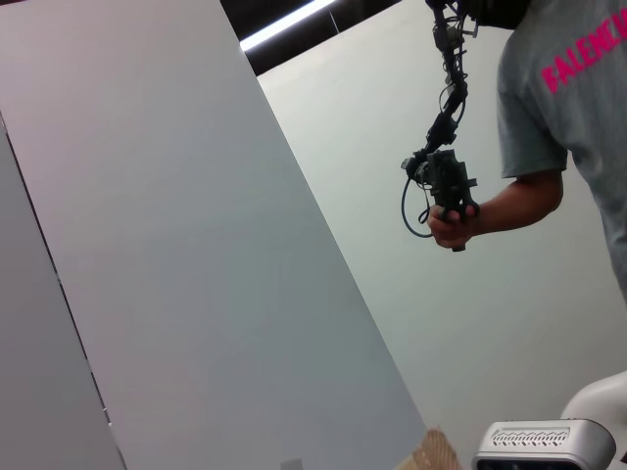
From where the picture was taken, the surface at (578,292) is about 85.1 inches away.
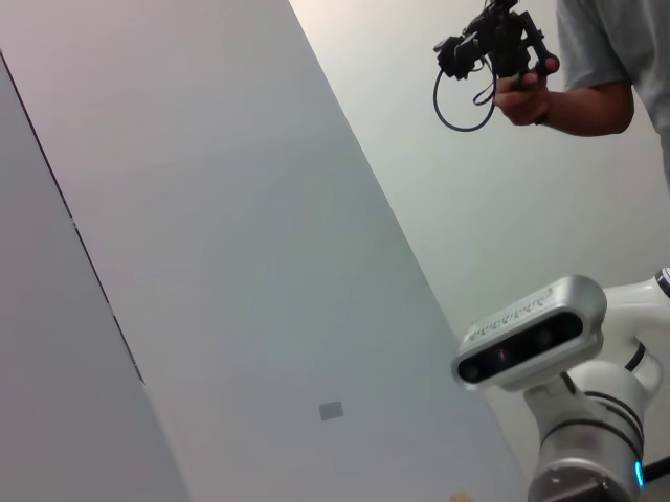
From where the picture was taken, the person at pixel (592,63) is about 39.8 inches away.
